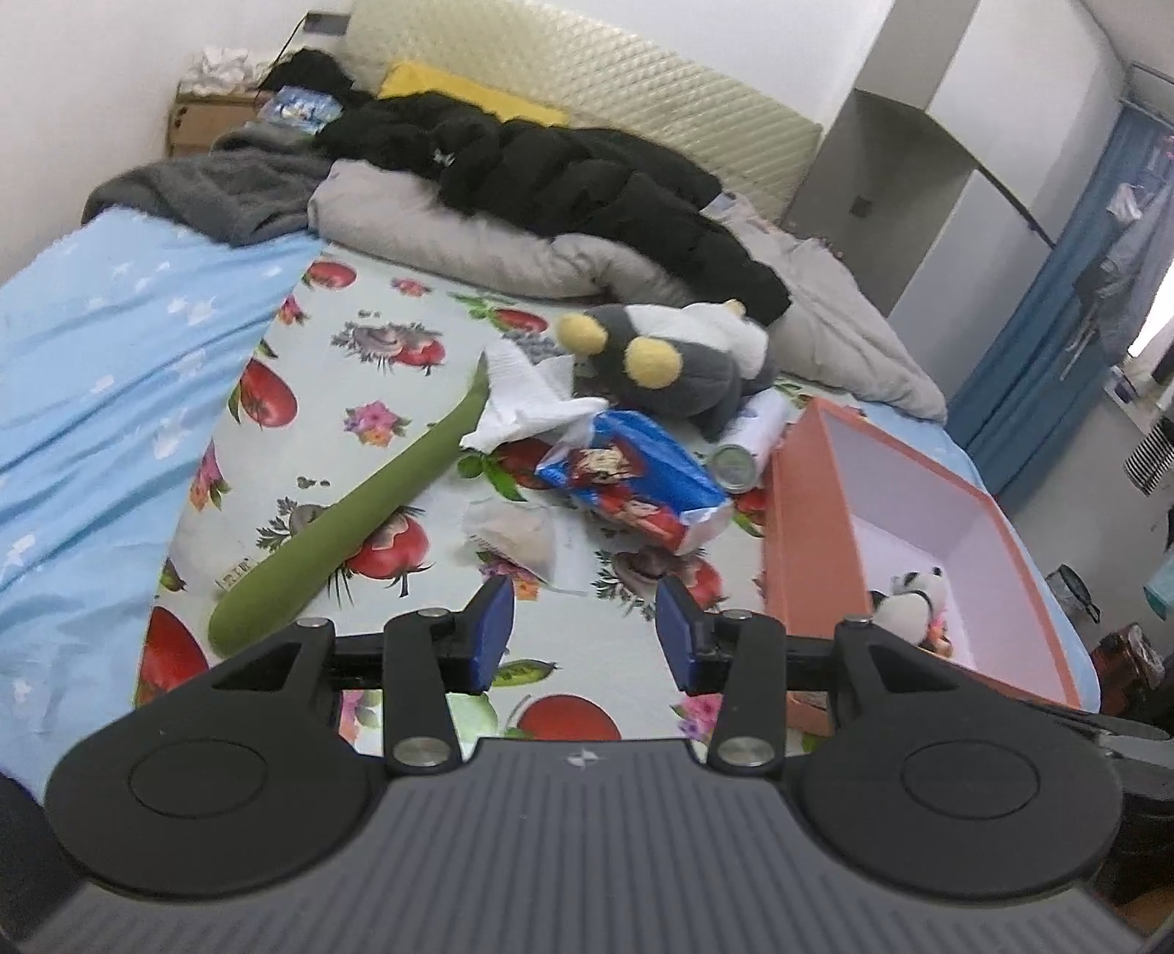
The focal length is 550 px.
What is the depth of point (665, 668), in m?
0.37
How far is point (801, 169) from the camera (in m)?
1.86
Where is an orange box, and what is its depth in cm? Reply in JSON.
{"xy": [841, 541], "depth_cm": 37.9}
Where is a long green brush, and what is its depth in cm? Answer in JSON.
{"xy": [275, 591], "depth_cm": 27.8}
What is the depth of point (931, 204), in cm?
168.6
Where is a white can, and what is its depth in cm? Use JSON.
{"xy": [743, 448], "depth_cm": 54.6}
